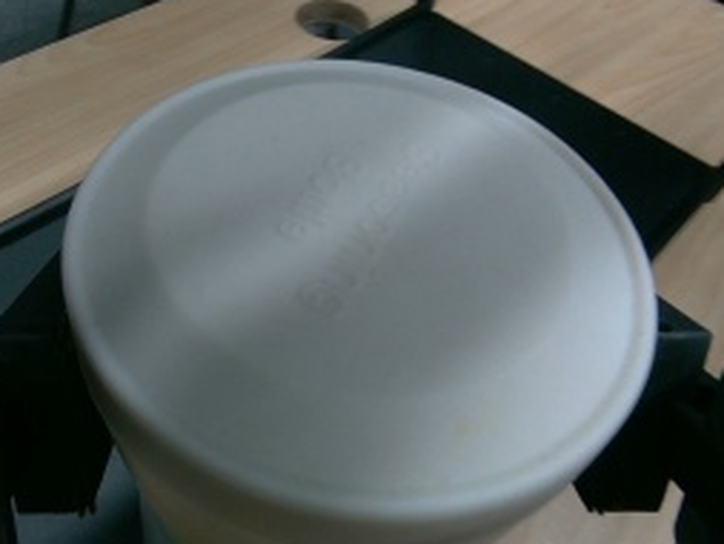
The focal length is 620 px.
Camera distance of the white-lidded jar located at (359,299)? Approximately 6.9 centimetres
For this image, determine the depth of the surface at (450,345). Approximately 6.7 centimetres
